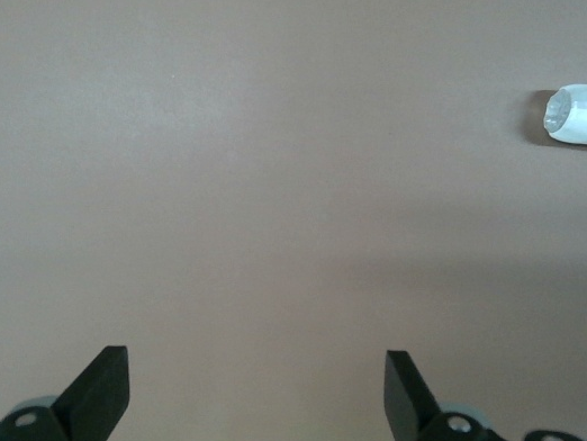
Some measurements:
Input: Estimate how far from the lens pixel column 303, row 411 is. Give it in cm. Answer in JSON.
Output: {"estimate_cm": 69.7}
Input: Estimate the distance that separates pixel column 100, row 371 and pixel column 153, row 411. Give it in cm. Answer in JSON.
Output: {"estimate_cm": 65.3}
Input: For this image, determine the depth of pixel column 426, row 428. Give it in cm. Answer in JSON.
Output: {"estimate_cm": 10.8}
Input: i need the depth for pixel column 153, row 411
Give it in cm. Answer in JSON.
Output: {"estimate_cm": 70.5}
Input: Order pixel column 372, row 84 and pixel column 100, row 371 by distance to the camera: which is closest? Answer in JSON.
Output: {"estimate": "pixel column 100, row 371"}
